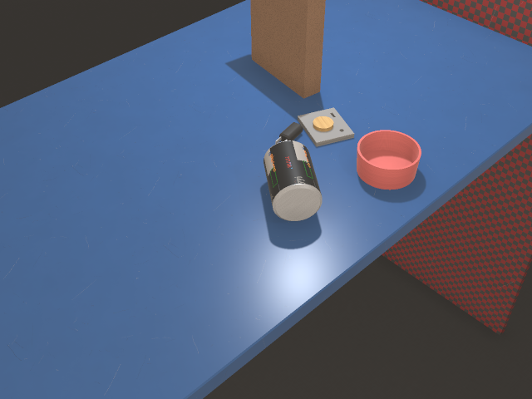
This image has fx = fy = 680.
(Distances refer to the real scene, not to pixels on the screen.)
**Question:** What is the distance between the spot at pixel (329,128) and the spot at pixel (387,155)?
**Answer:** 0.112 m

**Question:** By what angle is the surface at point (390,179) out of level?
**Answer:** 86°

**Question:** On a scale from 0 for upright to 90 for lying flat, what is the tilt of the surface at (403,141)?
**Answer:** 4°

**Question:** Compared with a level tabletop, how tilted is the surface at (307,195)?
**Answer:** 90°

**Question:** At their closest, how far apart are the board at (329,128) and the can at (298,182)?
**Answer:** 0.075 m

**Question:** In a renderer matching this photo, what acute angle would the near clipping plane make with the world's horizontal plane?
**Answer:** 47°

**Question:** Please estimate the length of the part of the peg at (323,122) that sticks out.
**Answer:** 0.007 m

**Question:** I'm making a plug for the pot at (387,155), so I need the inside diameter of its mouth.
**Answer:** 0.094 m

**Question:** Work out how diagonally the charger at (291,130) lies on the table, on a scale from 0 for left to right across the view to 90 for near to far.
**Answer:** 55°

